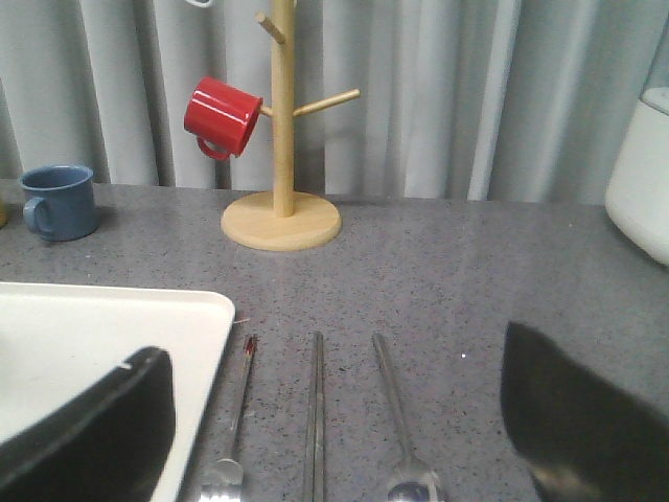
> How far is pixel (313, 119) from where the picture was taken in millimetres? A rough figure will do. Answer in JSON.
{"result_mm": 696}
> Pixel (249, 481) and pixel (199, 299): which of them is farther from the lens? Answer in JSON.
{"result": "pixel (199, 299)"}
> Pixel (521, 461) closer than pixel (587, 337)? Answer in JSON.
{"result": true}
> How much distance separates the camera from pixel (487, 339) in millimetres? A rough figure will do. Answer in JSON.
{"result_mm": 461}
